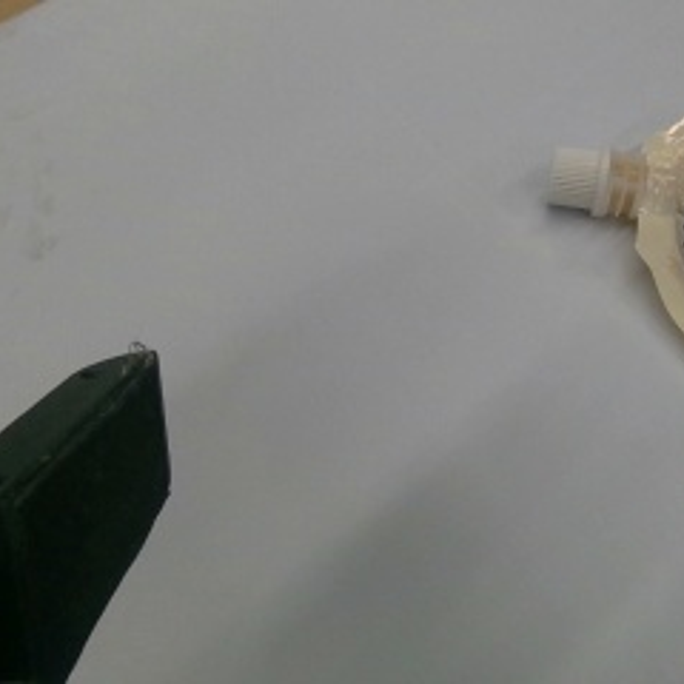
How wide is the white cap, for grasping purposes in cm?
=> about 1.6 centimetres
